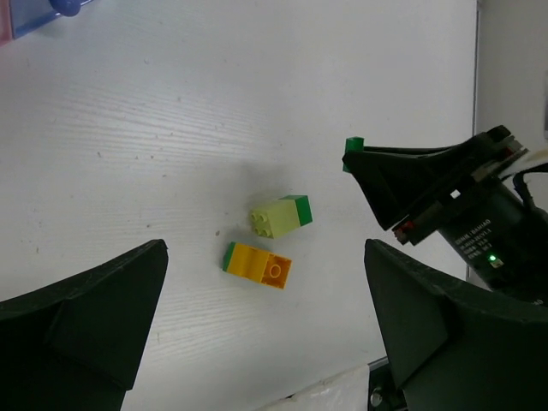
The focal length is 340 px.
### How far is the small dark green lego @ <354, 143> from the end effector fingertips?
197 mm

